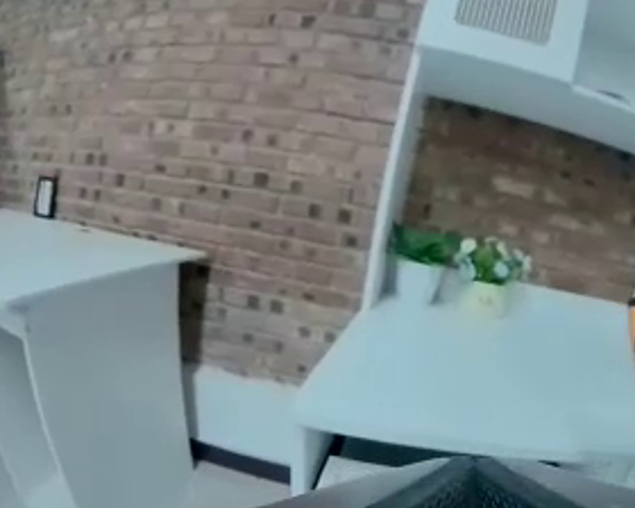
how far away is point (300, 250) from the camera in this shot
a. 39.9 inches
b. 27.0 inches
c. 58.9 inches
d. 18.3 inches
a. 39.9 inches
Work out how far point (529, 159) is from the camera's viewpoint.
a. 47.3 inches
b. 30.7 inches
b. 30.7 inches
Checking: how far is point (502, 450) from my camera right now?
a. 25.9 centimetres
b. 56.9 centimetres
a. 25.9 centimetres
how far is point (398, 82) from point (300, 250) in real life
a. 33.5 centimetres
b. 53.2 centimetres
b. 53.2 centimetres
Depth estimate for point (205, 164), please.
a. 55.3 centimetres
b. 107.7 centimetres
b. 107.7 centimetres
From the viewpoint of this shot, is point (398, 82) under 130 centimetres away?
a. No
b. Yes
b. Yes
